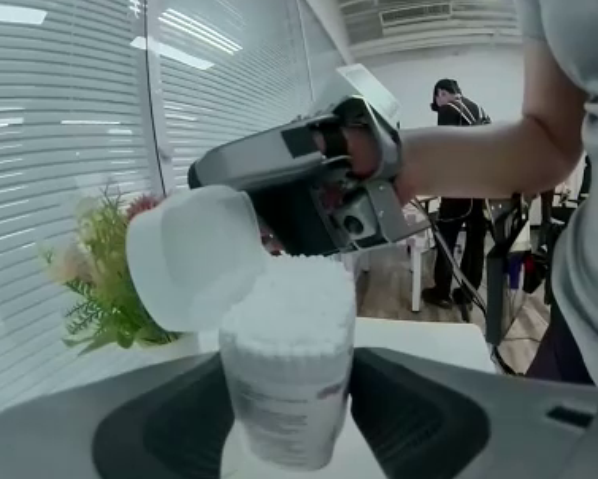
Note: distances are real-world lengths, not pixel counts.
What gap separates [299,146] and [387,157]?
64mm

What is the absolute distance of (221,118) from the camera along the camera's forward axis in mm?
653

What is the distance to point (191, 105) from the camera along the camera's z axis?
54.4 centimetres

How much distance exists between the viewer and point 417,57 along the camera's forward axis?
2885 mm

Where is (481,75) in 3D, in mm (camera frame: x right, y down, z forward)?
(2566, -2309, 2492)

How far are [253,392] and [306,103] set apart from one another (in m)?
1.52

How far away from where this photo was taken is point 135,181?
420 mm

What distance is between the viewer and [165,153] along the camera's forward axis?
0.47m

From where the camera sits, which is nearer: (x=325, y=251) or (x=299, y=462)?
(x=299, y=462)

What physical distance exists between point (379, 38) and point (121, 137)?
413.2 cm

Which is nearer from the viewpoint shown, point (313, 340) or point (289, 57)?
point (313, 340)

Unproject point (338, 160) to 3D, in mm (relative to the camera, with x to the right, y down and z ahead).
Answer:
(29, -57, 166)

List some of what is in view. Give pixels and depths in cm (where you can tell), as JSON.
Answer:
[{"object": "cotton swab container", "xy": [287, 373], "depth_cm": 6.4}, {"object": "white lid", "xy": [187, 259]}]

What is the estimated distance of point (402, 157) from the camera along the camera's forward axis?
0.561 feet

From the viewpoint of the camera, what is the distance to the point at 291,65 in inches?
44.33

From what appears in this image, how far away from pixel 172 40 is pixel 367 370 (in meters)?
0.76

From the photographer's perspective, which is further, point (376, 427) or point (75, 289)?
point (75, 289)

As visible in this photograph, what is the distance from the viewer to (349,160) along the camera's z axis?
171 mm
